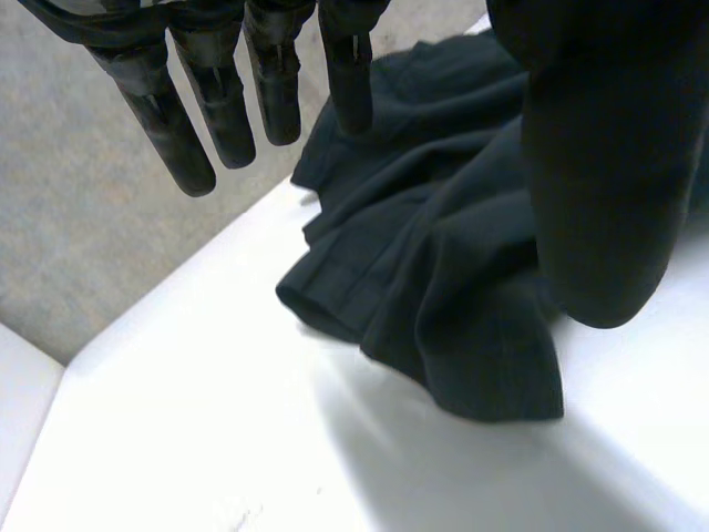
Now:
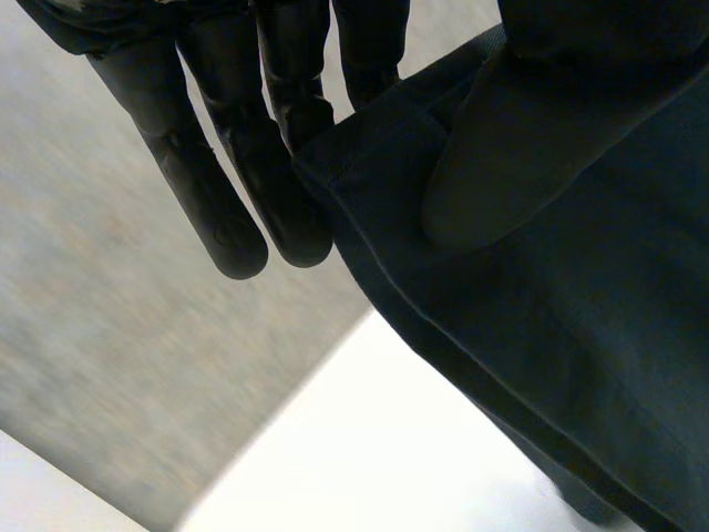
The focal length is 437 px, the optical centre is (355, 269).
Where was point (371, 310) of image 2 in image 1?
hidden
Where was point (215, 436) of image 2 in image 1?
[122, 272]
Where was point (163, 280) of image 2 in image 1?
[64, 90]
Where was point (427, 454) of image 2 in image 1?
hidden
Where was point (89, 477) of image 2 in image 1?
out of view
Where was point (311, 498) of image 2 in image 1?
[195, 327]
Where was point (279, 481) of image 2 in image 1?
[173, 314]
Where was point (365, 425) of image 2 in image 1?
[262, 265]
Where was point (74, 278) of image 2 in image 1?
out of view
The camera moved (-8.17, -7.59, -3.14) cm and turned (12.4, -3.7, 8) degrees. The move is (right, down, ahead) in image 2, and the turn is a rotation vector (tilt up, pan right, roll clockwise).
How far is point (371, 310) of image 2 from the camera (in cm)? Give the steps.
Same point in image 1: hidden, so can't triangulate
Depth ≈ 82.9 cm
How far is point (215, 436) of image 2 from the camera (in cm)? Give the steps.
Same point in image 1: (122, 272)
Lens distortion: small
With the camera's turn undone = (122, 272) rotated by (-12.4, 3.7, -8) degrees = (159, 397)
Disparity in x = 159 - 215 = -56 px
Pixels from centre = 159 - 355 = -196 px
Depth = (focal length × move right - pixels from centre × move ahead) / disparity = (437 × (-8.17) - (-196) × (-3.14)) / (-56) = (-3570.29 - 615.44) / (-56) = -4185.73 / (-56) = 74.7 cm
